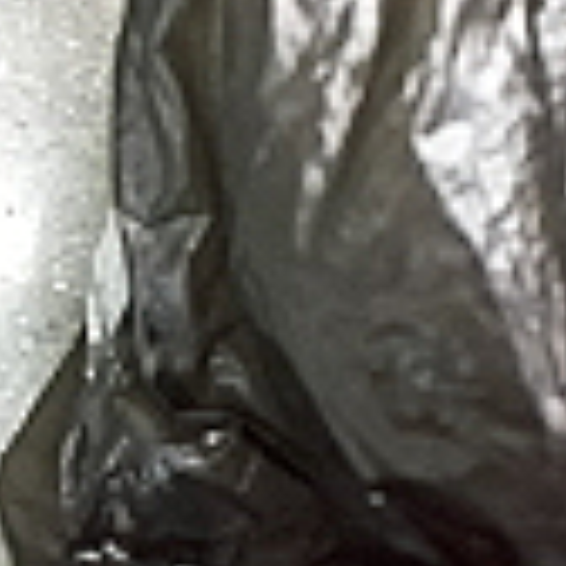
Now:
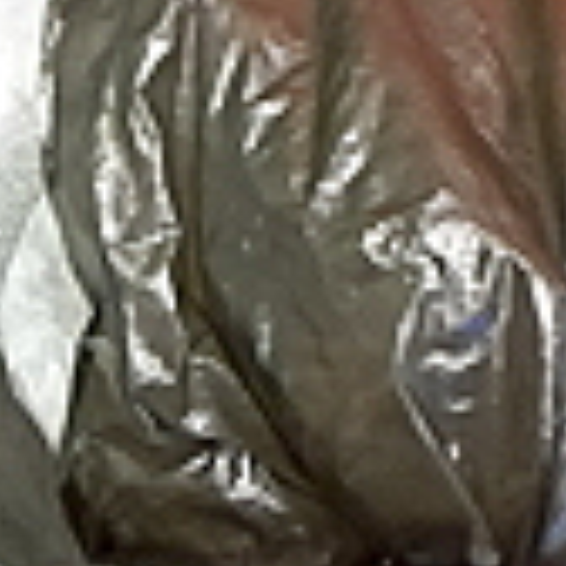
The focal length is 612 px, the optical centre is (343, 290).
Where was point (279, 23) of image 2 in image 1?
out of view
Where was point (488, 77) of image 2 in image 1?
out of view
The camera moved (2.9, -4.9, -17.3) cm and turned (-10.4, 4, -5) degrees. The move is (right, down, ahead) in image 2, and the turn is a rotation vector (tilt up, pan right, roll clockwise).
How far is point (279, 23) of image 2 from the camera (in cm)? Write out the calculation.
Same point in image 1: out of view, so can't triangulate
Depth by eye ≈ 13.6 cm
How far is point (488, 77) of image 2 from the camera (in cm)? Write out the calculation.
Same point in image 1: out of view, so can't triangulate
Depth by eye ≈ 13.3 cm
